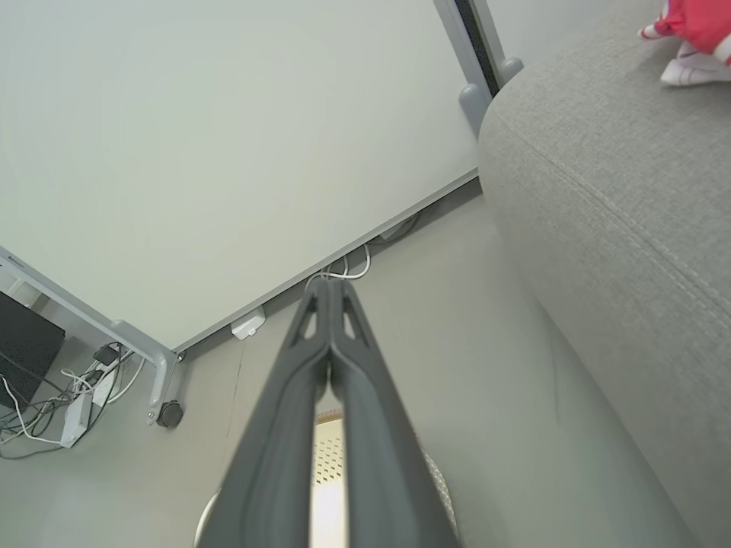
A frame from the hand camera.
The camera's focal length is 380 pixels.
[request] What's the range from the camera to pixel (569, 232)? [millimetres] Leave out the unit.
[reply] 273
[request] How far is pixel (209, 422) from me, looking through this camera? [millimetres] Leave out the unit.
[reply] 815
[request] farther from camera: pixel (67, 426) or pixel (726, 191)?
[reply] pixel (67, 426)
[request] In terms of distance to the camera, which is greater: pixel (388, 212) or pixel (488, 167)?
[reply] pixel (388, 212)
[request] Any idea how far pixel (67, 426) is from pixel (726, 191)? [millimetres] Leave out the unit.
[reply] 1557
